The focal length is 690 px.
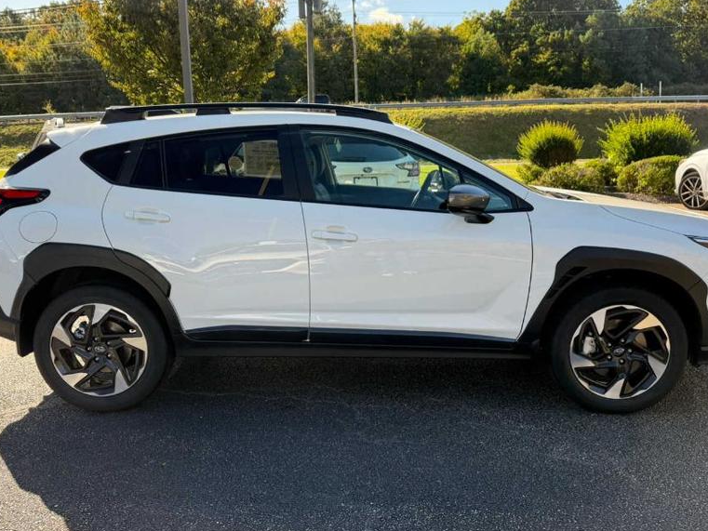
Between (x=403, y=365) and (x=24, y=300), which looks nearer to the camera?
(x=24, y=300)

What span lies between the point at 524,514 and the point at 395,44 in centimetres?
6510

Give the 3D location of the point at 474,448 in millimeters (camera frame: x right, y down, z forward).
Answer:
(640, 969, 3633)

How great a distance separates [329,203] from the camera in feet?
12.8

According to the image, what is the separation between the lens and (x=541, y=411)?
13.4 feet

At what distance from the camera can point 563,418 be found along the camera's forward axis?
13.0 feet

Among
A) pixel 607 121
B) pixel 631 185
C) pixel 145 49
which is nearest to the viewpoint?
pixel 631 185

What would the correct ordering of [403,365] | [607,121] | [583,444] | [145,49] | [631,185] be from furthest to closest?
[607,121], [145,49], [631,185], [403,365], [583,444]

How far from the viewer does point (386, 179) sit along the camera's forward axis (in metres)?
4.05

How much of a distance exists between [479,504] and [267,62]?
19.8 meters

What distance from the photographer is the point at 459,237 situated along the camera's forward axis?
3.83 meters

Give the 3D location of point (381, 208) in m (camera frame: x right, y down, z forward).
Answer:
(0.16, -0.32, 3.89)

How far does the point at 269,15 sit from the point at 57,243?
18.3 metres

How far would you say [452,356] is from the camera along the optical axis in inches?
156

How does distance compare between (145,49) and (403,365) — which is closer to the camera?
(403,365)

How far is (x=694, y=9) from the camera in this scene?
7380 centimetres

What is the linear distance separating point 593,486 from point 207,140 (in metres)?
2.78

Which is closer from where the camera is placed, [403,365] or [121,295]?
[121,295]

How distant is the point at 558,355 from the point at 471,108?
119 feet

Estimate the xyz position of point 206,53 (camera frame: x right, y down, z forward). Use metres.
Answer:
(-4.14, -5.95, 19.68)

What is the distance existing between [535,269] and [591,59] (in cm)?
6683

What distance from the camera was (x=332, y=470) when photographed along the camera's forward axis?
3.44 m

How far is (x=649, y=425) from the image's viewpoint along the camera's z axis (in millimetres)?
3874
